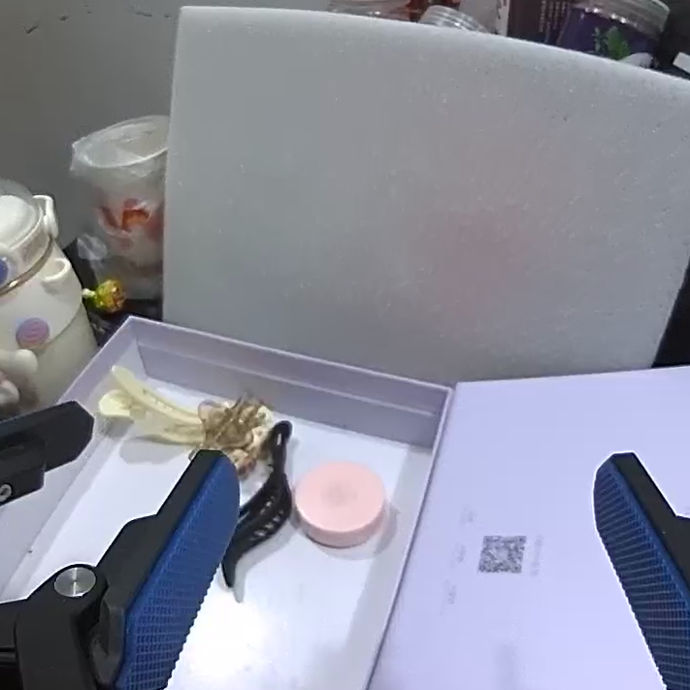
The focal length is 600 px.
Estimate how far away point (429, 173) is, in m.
0.31
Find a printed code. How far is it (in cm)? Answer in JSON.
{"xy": [502, 552], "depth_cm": 23.4}
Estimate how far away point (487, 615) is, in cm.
21.2
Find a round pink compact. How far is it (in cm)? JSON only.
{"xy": [340, 500], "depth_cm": 31.0}
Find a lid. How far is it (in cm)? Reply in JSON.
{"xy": [620, 0], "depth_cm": 30.0}
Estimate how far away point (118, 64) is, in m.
0.59
